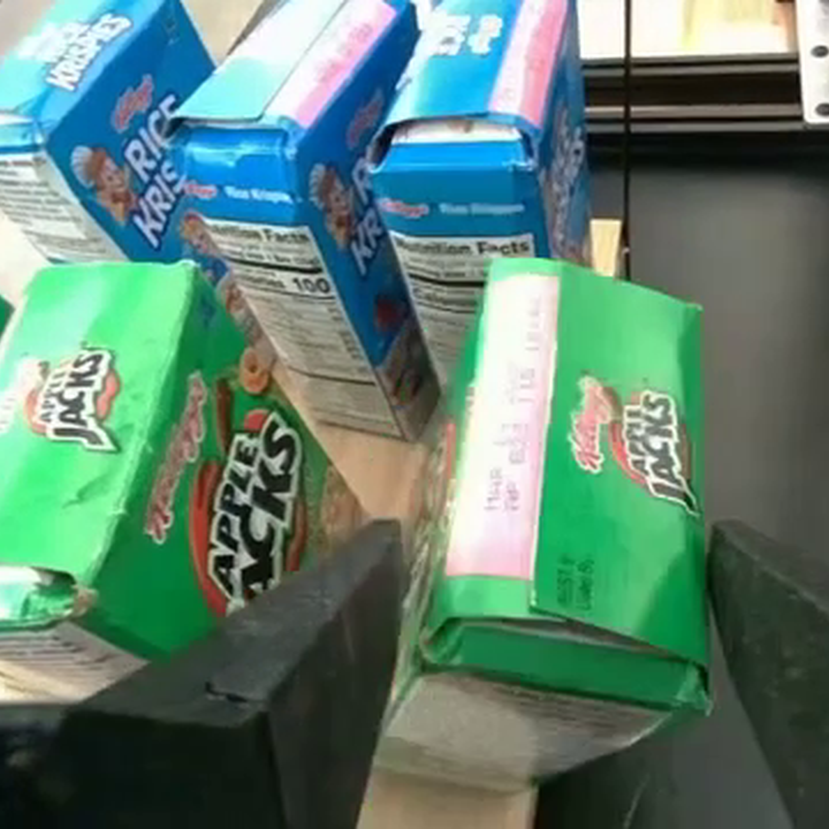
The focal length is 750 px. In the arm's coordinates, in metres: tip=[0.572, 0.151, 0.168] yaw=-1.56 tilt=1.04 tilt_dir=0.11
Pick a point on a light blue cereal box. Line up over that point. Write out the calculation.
Light blue cereal box: at (56, 134)
Where the gripper would land: (559, 551)
Error right in the image ≈ -0.124 m
Error up in the image ≈ 0.126 m
Image right, in the arm's axes = (cos(yaw), sin(yaw)) = (cos(-1.56), sin(-1.56)) = (0.011, -1.000)
Image up, in the arm's axes = (-sin(yaw), cos(yaw)) = (1.000, 0.011)
Move = error right × image right + error up × image up = -0.124 × (0.011, -1.000) + 0.126 × (1.000, 0.011) = (0.125, 0.125) m
New position = tip + move = (0.572, 0.151) + (0.125, 0.125) = (0.697, 0.276) m
Distance to move = √(0.125² + 0.125²) = 0.177 m
Lined up before moving (within 0.02 m)? 0.177 ≥ 0.02, so no
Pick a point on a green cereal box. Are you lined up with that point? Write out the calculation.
Green cereal box: at (132, 496)
Where the gripper would land: (559, 551)
Error right in the image ≈ -0.069 m
Error up in the image ≈ 0.013 m
Image right, in the arm's axes = (cos(yaw), sin(yaw)) = (cos(-1.56), sin(-1.56)) = (0.011, -1.000)
Image up, in the arm's axes = (-sin(yaw), cos(yaw)) = (1.000, 0.011)
Move = error right × image right + error up × image up = -0.069 × (0.011, -1.000) + 0.013 × (1.000, 0.011) = (0.012, 0.069) m
New position = tip + move = (0.572, 0.151) + (0.012, 0.069) = (0.584, 0.220) m
Distance to move = √(0.012² + 0.069²) = 0.070 m
Lined up (within 0.02 m)? 0.070 ≥ 0.02, so no
